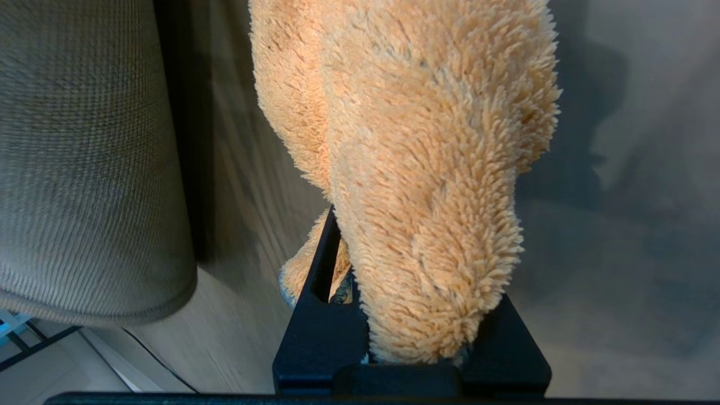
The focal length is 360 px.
Which one's nearer, the point at (250, 166) or the point at (626, 43)?
the point at (626, 43)
Estimate the real-world distance between the point at (638, 254) and the point at (626, 43).
approximately 9.1 centimetres
which one closer to camera, the point at (111, 280) or the point at (688, 28)?
the point at (688, 28)
Roughly how far is the point at (250, 166) from the point at (670, 107) in the actual scene?
approximately 24.3 centimetres
Could you tell me how far apart the point at (48, 127) and the point at (688, 28) really are?
approximately 29.0 centimetres
Tell me which of the point at (670, 107) and the point at (48, 127) is more distant from the lens.
the point at (48, 127)
how far away is the point at (638, 254) from the camera in this shot
approximately 15.7 centimetres
